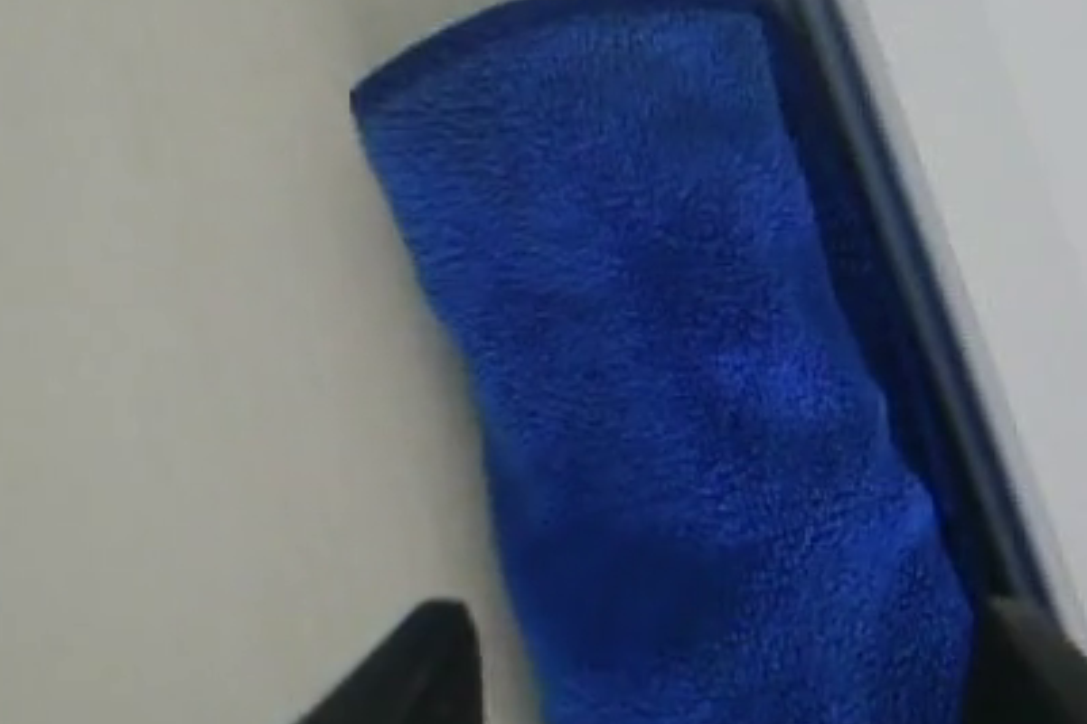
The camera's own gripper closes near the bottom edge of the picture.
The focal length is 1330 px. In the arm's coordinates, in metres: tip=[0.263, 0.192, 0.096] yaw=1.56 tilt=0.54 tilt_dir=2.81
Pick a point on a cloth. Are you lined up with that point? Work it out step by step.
Cloth: at (735, 592)
Spot straight below the gripper: (628, 642)
Error right in the picture ≈ 0.015 m
Error up in the picture ≈ 0.007 m
Picture right, in the arm's axes = (cos(yaw), sin(yaw)) = (cos(1.56), sin(1.56)) = (0.011, 1.000)
Picture up, in the arm's axes = (-sin(yaw), cos(yaw)) = (-1.000, 0.011)
Move = error right × picture right + error up × picture up = 0.015 × (0.011, 1.000) + 0.007 × (-1.000, 0.011) = (-0.007, 0.015) m
New position = tip + move = (0.263, 0.192) + (-0.007, 0.015) = (0.256, 0.207) m
Length of the move = √((-0.007)² + 0.015²) = 0.017 m
Lined up (within 0.02 m)? 0.017 < 0.02, so yes
